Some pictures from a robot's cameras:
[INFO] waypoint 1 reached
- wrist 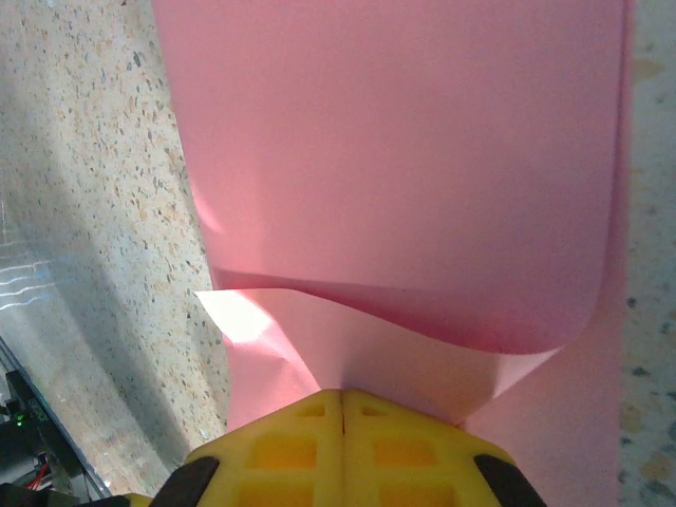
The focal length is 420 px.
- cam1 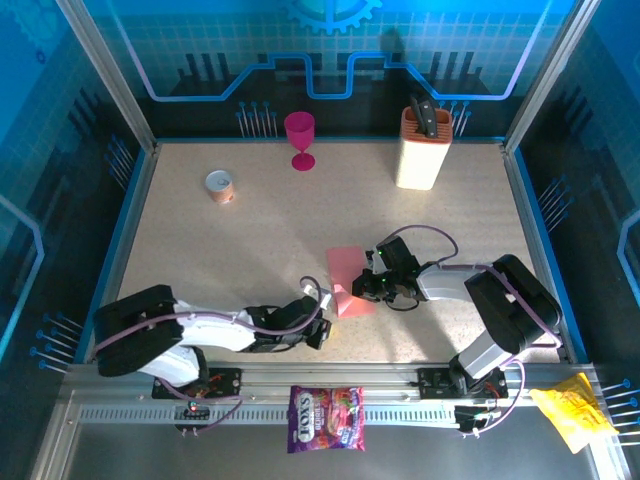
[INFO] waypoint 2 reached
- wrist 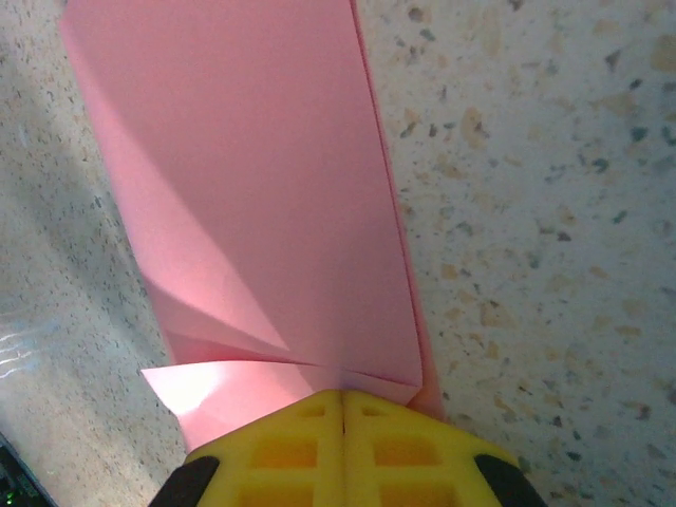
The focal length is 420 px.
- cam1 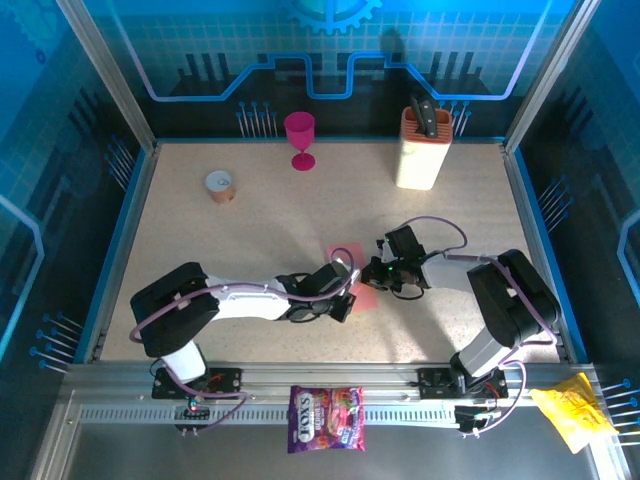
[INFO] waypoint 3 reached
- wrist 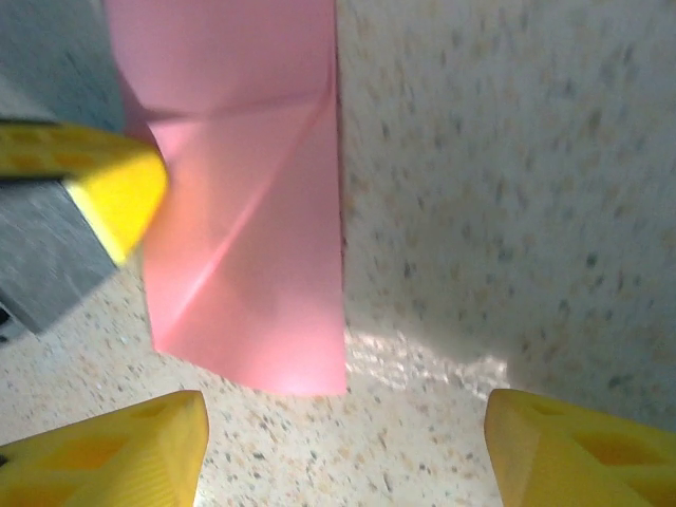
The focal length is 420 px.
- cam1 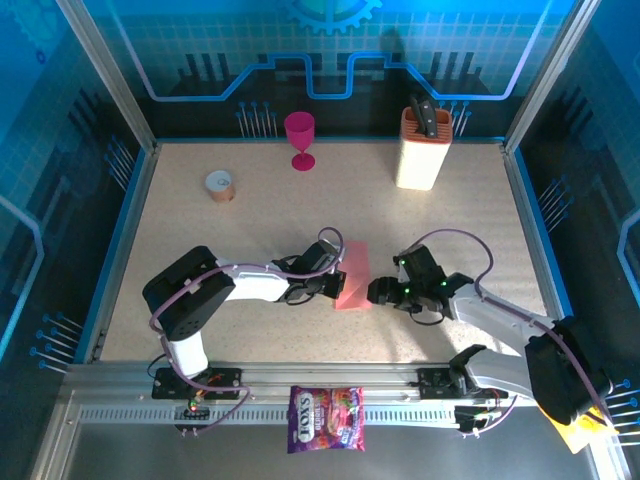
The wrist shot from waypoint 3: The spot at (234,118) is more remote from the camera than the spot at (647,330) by 49 millimeters.
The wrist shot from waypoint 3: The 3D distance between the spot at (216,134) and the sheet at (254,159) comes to 19 millimeters.
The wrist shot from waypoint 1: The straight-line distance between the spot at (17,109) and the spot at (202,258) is 180 millimeters.
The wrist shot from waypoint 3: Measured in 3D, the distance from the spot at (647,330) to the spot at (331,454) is 99 millimeters.
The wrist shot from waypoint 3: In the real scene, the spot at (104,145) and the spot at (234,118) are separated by 47 millimeters, point to point.
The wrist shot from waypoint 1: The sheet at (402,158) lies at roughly 71 millimeters from the camera.
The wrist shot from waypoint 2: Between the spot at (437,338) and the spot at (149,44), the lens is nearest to the spot at (437,338).
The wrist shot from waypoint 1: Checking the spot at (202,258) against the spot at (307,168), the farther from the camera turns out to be the spot at (202,258).
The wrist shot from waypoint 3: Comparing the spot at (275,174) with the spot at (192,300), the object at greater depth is the spot at (192,300).
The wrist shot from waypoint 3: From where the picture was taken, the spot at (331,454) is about 139 millimeters away.
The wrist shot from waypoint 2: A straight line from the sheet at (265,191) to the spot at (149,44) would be 54 millimeters long.
